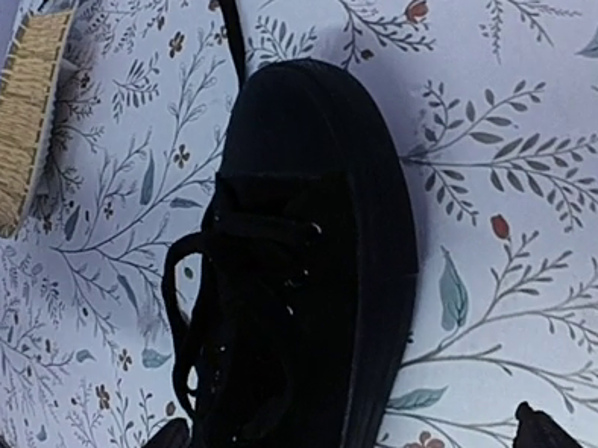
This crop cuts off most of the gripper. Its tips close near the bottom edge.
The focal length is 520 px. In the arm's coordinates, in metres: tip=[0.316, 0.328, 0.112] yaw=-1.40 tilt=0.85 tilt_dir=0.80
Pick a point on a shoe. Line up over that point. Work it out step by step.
Shoe: pixel (292, 342)
Going straight down, the gripper lands at: (510, 366)
Offset right in the image ≈ -0.070 m
Offset up in the image ≈ 0.011 m
Image right, in the arm's axes = (cos(yaw), sin(yaw)) = (cos(-1.40), sin(-1.40)) = (0.170, -0.985)
Image up, in the arm's axes = (-sin(yaw), cos(yaw)) = (0.985, 0.170)
Move = offset right × image right + offset up × image up = -0.070 × (0.170, -0.985) + 0.011 × (0.985, 0.170) = (-0.001, 0.071) m
New position = tip + move = (0.316, 0.328) + (-0.001, 0.071) = (0.315, 0.399) m
Distance to move = √((-0.001)² + 0.071²) = 0.071 m
Lined up to begin with (within 0.02 m)? 0.071 ≥ 0.02, so no
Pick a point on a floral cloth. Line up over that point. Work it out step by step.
Floral cloth: pixel (579, 6)
Going straight down, the gripper lands at: (510, 366)
Offset right in the image ≈ 0.040 m
Offset up in the image ≈ 0.133 m
Image right, in the arm's axes = (cos(yaw), sin(yaw)) = (cos(-1.40), sin(-1.40)) = (0.170, -0.985)
Image up, in the arm's axes = (-sin(yaw), cos(yaw)) = (0.985, 0.170)
Move = offset right × image right + offset up × image up = 0.040 × (0.170, -0.985) + 0.133 × (0.985, 0.170) = (0.138, -0.017) m
New position = tip + move = (0.316, 0.328) + (0.138, -0.017) = (0.454, 0.311) m
Distance to move = √(0.138² + (-0.017)²) = 0.139 m
Lined up to begin with (within 0.02 m)? 0.139 ≥ 0.02, so no
